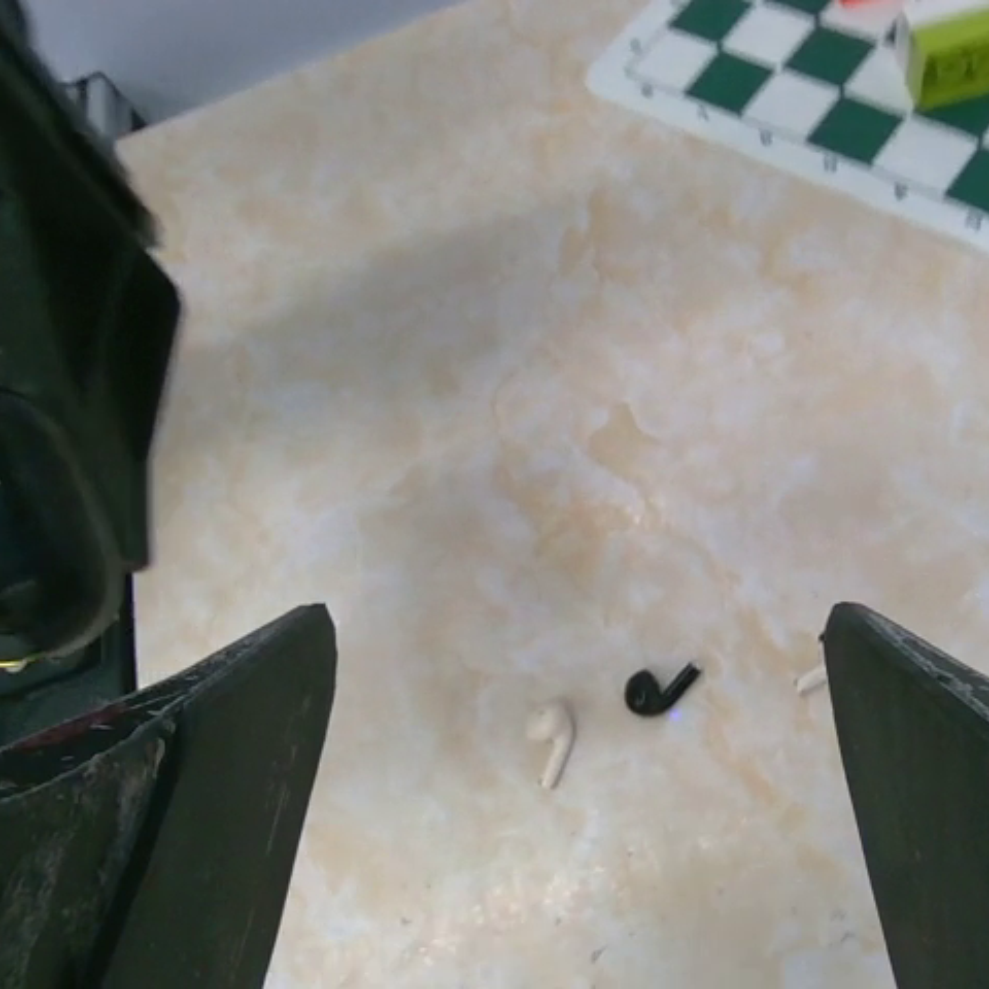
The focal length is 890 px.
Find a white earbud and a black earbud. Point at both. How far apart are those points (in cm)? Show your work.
White earbud: pixel (551, 720), depth: about 34.6 cm
Black earbud: pixel (650, 699), depth: about 34.4 cm
Difference across the image: about 3.9 cm
Depth difference = 34.6 - 34.4 = 0.2 cm
Straight-line distance = sqrt(difference across the image^2 + depth difference^2) = sqrt(3.9^2 + 0.2^2) = 3.9 cm
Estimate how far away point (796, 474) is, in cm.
37.4
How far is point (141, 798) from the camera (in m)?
0.09
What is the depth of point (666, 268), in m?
0.43
